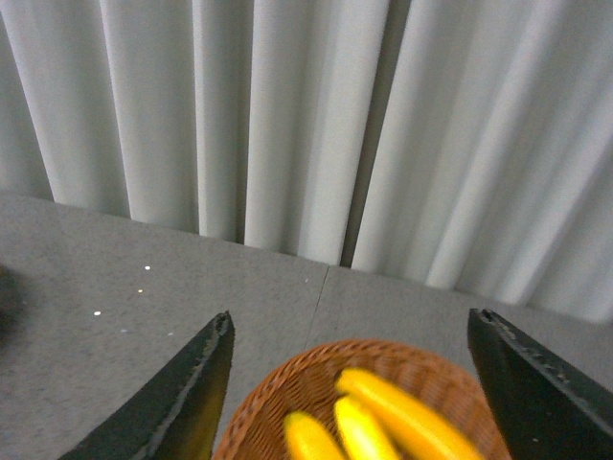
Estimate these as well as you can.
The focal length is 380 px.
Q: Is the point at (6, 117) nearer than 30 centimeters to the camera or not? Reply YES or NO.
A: NO
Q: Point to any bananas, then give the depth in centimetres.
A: (403, 411), 33 centimeters
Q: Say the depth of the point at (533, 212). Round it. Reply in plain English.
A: I'd estimate 51 centimeters.
